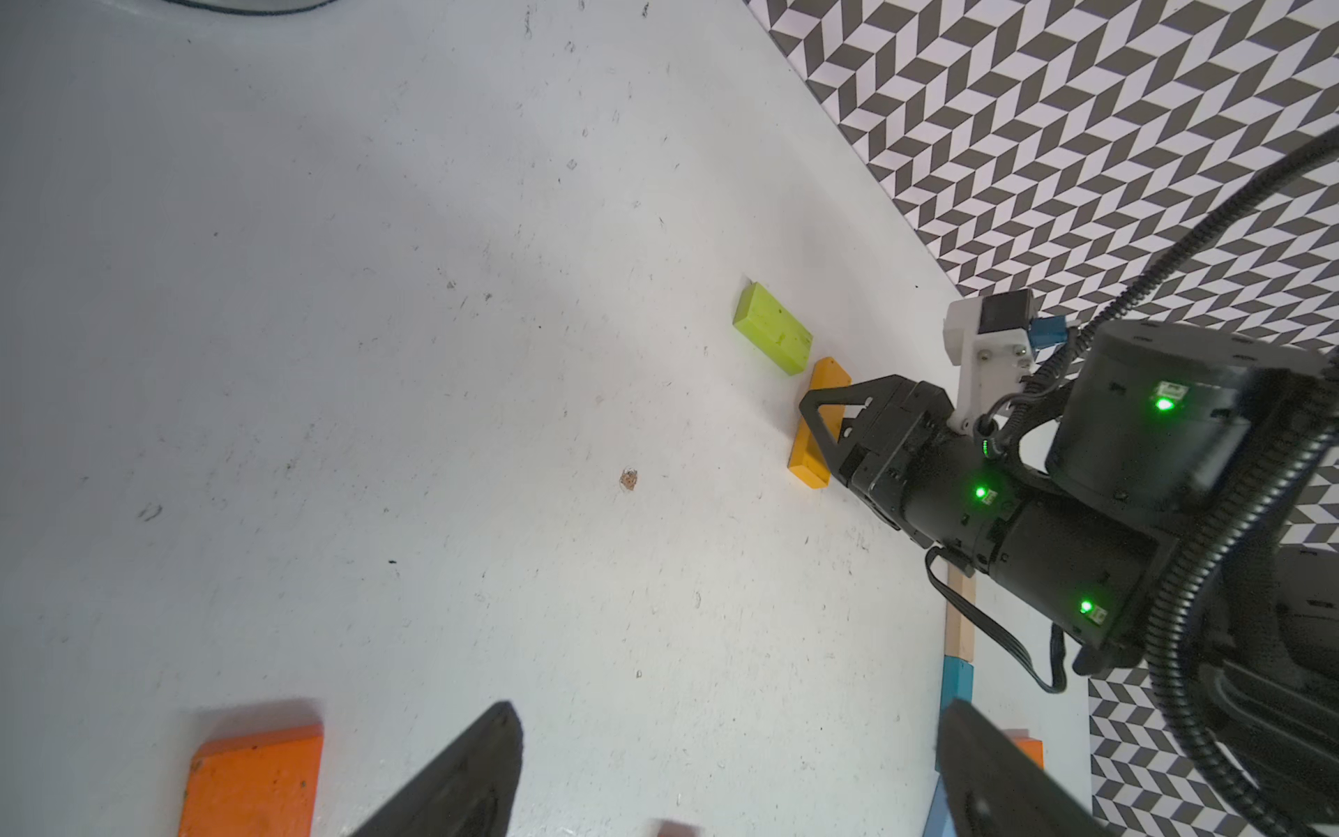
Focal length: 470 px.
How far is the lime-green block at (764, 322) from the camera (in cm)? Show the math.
Actual span ~ 6.9 cm
Endpoints: (740, 298), (806, 364)
Span in pixels = sqrt((806 - 740)**2 + (364 - 298)**2) = 93 px
Depth = focal length * actual span / span in pixels = 470 * 6.9 / 93 = 34.9 cm
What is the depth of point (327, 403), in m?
0.18
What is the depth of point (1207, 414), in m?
0.15
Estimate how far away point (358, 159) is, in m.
0.20
